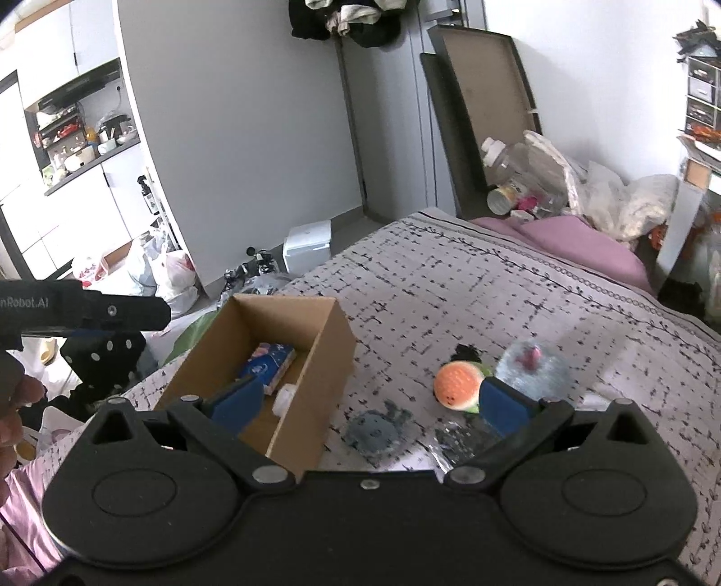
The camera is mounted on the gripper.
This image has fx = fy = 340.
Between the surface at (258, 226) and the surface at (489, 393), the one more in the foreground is the surface at (489, 393).
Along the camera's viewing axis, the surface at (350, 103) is 142.8 cm out.
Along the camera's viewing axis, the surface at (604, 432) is 6.0 cm out.
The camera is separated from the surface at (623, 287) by 41.1 cm.
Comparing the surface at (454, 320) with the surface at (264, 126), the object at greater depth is the surface at (264, 126).
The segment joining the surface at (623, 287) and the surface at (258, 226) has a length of 139.3 cm.
